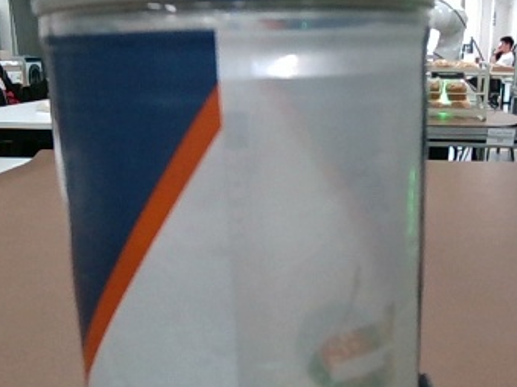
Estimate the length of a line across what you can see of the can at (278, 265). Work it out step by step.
Actual size ≈ 5.9 cm
Edges: (73, 265), (418, 265)
Apparent size = 418 − 73 = 345 px
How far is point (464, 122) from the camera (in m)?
1.819
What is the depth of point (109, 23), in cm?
8.3
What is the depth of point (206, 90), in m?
0.082
